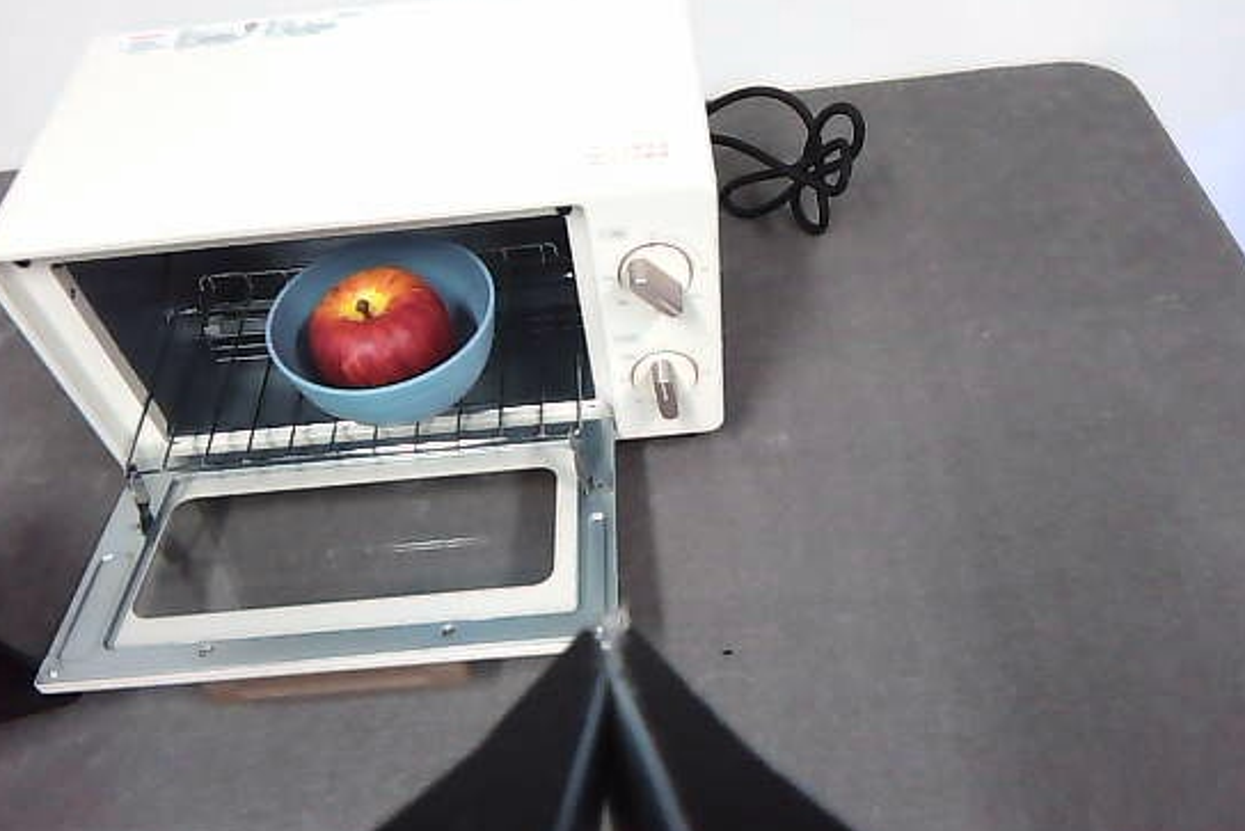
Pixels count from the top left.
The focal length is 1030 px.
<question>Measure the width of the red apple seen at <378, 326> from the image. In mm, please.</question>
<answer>75 mm</answer>
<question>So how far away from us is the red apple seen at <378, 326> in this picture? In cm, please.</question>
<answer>52.1 cm</answer>
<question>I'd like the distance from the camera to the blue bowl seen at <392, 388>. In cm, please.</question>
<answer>50.5 cm</answer>
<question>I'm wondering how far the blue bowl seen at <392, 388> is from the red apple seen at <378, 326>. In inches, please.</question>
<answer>1.5 in</answer>
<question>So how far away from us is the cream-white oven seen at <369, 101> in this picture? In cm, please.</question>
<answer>54.3 cm</answer>
